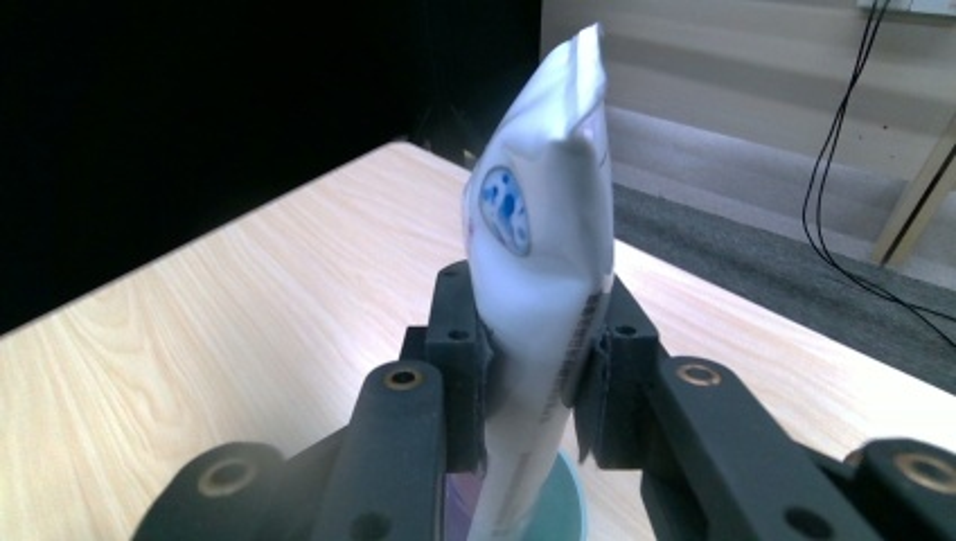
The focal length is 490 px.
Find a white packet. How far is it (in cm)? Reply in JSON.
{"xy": [540, 219], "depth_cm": 7.1}
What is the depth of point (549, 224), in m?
0.071
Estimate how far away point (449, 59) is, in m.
1.262
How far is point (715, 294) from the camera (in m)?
0.370
